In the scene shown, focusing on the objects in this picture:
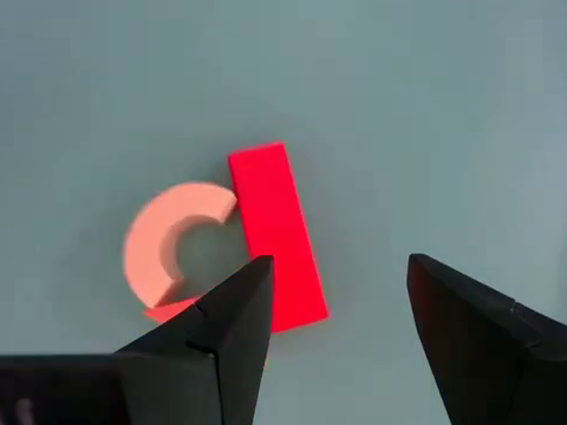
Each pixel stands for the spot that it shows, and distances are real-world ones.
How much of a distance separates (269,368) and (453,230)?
11.9 cm

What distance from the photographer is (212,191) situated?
0.574 feet

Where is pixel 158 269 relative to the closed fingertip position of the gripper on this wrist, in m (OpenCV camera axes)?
(-0.072, 0.007, 0.062)

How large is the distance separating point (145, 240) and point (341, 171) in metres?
0.102

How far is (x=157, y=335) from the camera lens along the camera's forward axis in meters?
0.064

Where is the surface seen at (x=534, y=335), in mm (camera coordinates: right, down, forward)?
(42, 20, 60)

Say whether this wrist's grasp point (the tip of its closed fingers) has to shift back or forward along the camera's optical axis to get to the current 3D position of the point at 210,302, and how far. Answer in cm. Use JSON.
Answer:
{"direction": "back", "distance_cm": 3.2}

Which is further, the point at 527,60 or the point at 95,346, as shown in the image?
the point at 527,60

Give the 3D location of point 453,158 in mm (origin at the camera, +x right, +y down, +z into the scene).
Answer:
(94, -30, 205)

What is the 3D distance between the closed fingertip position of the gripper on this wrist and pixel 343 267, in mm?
90

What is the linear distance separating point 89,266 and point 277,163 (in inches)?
4.16

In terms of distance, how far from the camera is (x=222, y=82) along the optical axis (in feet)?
0.688

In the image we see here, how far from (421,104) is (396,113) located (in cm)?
1.6

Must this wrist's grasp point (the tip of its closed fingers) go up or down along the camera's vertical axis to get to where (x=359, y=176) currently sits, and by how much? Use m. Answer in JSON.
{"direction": "up", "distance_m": 0.037}

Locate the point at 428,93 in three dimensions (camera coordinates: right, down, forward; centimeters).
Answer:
(8.2, -6.7, 21.0)

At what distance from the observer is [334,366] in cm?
19.0

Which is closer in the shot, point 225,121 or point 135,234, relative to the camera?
point 135,234

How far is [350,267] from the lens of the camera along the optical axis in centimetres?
19.7

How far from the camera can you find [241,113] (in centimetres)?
20.8

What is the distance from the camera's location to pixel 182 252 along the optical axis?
19.7cm

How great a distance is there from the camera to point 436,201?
0.663 feet

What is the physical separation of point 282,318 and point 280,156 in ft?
0.253

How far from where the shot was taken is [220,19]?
215mm

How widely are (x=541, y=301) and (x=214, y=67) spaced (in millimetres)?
218

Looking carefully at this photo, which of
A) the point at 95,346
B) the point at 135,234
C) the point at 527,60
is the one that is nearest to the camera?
the point at 135,234

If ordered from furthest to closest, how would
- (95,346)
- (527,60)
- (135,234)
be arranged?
(527,60) → (95,346) → (135,234)

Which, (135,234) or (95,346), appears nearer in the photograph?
(135,234)
